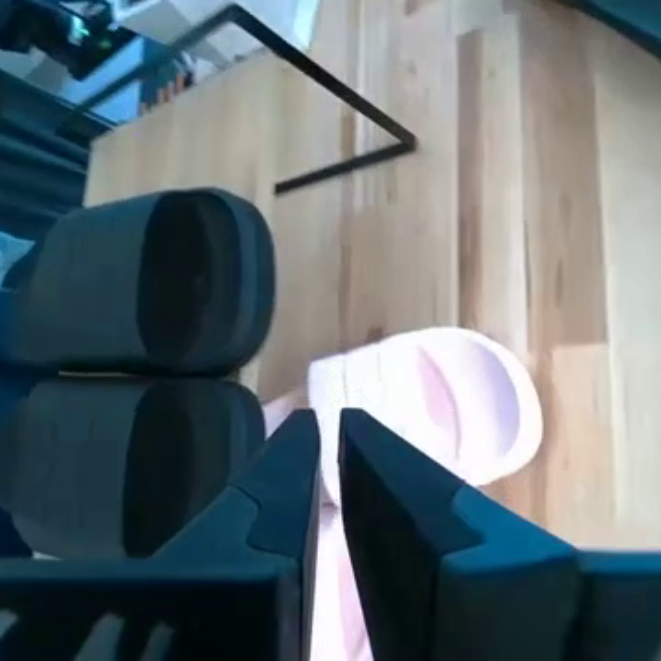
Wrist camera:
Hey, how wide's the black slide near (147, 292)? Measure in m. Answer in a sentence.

A gripper closing on the black slide near (147, 292) needs an opening of about 0.090 meters.

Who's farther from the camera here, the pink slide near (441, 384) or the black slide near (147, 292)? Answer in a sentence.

In this photo, of the pink slide near (441, 384) and the black slide near (147, 292), the more distant one is the pink slide.

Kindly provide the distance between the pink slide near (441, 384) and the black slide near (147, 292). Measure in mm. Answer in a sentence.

Measured point to point, the pink slide near (441, 384) and the black slide near (147, 292) are 179 millimeters apart.

